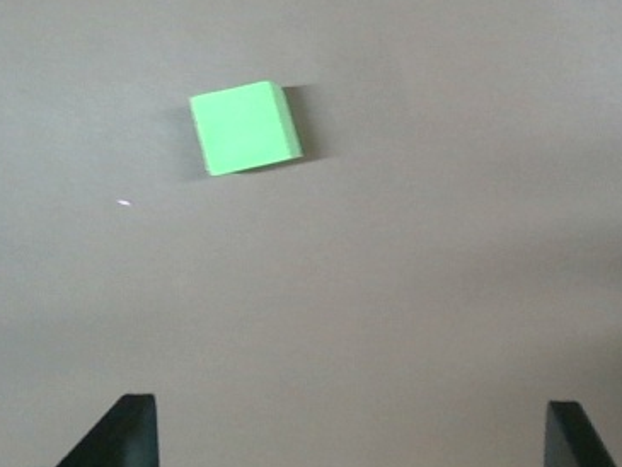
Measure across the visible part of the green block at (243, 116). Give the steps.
Real span ≈ 6.0 cm
Opposite edges: (237, 88), (255, 169)
Span in pixels = sqrt((255 - 237)^2 + (169 - 88)^2) = 83 px
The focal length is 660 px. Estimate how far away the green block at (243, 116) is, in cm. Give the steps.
Distance = focal length * real span / span in pixels = 660 * 6.0 / 83 = 47.7 cm
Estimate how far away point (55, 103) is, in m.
0.535
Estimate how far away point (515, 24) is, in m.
0.530
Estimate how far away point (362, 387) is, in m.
0.554
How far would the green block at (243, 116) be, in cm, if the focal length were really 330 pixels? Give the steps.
Distance = focal length * real span / span in pixels = 330 * 6.0 / 83 = 23.9 cm
